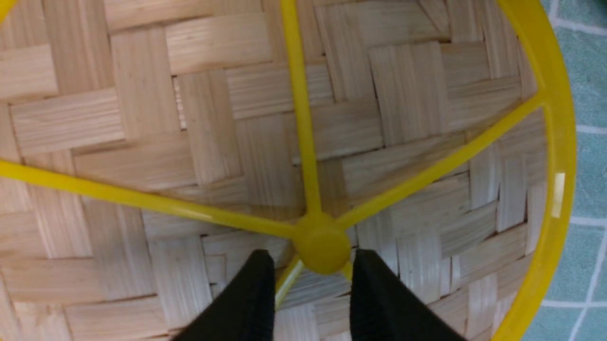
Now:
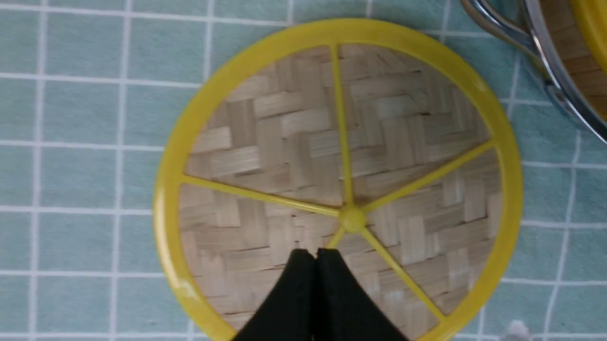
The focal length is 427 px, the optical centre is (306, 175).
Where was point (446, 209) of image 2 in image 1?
[471, 211]
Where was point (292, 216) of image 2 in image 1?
[200, 236]
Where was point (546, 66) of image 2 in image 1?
out of view
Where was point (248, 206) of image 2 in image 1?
[107, 218]
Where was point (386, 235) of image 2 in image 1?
hidden
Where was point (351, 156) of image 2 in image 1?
[315, 117]
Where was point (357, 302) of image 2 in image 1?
on the gripper
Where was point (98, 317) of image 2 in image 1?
out of view
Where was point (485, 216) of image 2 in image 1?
[525, 220]
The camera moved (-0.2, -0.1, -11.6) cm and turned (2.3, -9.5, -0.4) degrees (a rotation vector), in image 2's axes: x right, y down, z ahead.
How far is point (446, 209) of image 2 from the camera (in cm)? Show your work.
In image 1: (471, 211)
Lens distortion: small
Corrected for the turn = (471, 211) rotated by (-2.3, 9.5, 0.4) degrees = (559, 234)
Disparity in x = 559 − 446 = 113 px
Pixels from centre = 559 − 306 = 253 px
Depth = (focal length × move right − pixels from centre × move ahead) / disparity = (427 × (-0.2) − 253 × (-11.6)) / 113 = (-85.4 − (-2934.8)) / 113 = 2849.4 / 113 = 25.2 cm
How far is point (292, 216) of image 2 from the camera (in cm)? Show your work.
In image 1: (200, 236)
Lens distortion: small
Corrected for the turn = (200, 236) rotated by (-2.3, 9.5, 0.4) degrees = (272, 251)
Disparity in y = 251 − 216 = 35 px
Pixels from centre = 251 − 175 = 76 px
Depth = (focal length × move down − pixels from centre × move ahead) / disparity = (427 × (-0.1) − 76 × (-11.6)) / 35 = (-42.7 − (-881.6)) / 35 = 838.9 / 35 = 24.0 cm
